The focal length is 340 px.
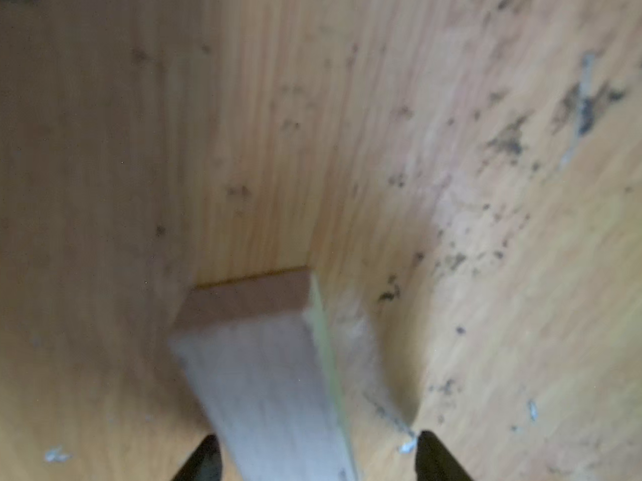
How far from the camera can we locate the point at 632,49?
5.8 cm

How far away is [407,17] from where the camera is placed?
5.4 cm

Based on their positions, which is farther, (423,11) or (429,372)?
(429,372)

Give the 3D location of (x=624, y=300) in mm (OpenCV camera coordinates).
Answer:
(71, 13, 81)

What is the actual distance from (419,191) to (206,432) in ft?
0.285

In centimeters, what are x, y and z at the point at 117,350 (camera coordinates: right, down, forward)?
(-5.1, 2.6, 8.0)

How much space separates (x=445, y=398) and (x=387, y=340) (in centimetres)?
2.8

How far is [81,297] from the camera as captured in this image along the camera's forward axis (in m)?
0.073

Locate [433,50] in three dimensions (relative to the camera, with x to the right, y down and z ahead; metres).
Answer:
(0.018, -0.028, 0.056)

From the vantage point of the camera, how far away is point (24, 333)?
0.077m

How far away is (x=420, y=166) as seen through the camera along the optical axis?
64 millimetres

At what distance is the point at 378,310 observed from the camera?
0.078 meters

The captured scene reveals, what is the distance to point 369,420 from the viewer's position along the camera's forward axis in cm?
9.6

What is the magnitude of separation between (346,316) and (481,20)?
0.187 ft

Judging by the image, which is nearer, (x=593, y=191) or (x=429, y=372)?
(x=593, y=191)

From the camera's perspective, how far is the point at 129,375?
3.31 inches

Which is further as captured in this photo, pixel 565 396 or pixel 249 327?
pixel 565 396

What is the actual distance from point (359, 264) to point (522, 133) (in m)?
0.037

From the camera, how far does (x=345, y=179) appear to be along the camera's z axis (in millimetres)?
64

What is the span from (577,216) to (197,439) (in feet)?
0.364

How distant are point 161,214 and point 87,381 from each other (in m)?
0.053
